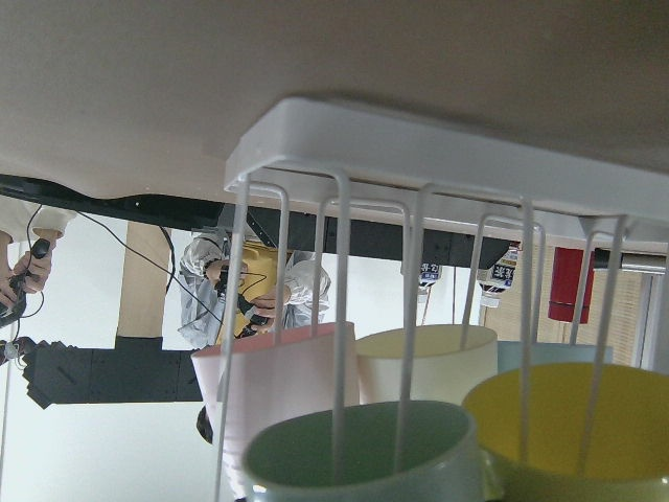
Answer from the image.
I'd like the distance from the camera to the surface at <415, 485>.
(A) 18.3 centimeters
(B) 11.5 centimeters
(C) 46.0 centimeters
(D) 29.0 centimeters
B
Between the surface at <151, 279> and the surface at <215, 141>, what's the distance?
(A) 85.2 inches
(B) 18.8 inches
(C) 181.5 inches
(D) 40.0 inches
D
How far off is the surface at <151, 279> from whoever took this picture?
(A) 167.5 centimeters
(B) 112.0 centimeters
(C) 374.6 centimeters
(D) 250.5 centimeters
B
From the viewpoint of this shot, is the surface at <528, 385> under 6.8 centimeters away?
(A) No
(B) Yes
A
